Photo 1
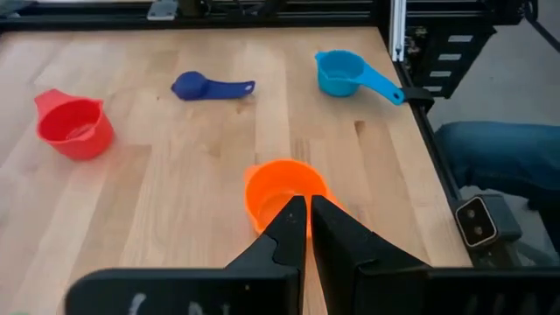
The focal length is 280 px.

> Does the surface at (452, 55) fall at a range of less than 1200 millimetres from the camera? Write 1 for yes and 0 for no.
1
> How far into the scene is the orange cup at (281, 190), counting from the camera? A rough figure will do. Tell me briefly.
Looks like 324 millimetres.
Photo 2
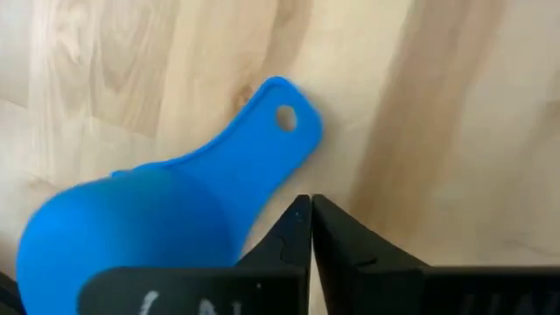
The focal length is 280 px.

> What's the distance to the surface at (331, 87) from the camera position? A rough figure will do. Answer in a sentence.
The surface at (331, 87) sits about 110 millimetres away.
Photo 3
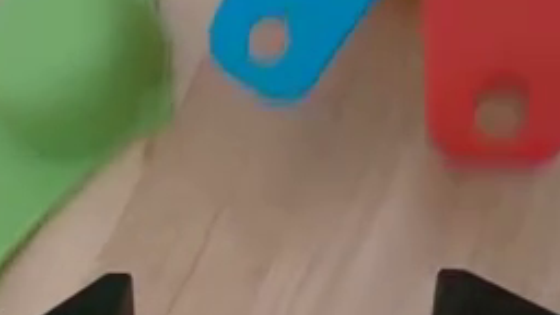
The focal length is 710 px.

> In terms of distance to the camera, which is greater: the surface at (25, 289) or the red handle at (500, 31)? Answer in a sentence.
The surface at (25, 289) is further.
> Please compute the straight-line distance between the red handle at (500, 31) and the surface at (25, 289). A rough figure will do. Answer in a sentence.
I'd say 142 millimetres.
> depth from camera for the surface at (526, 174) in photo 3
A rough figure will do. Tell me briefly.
Looks like 190 millimetres.
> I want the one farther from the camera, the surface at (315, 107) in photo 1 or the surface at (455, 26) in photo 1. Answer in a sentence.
The surface at (455, 26) in photo 1 is more distant.
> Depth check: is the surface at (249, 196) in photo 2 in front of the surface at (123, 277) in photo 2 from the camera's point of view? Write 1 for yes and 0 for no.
0
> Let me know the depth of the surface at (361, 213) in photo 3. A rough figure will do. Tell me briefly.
Maybe 192 millimetres.
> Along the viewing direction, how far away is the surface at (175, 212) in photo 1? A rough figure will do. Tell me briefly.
Somewhere near 327 millimetres.
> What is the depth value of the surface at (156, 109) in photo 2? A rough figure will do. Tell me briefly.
About 137 millimetres.
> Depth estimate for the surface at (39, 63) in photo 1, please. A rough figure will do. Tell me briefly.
Around 481 millimetres.
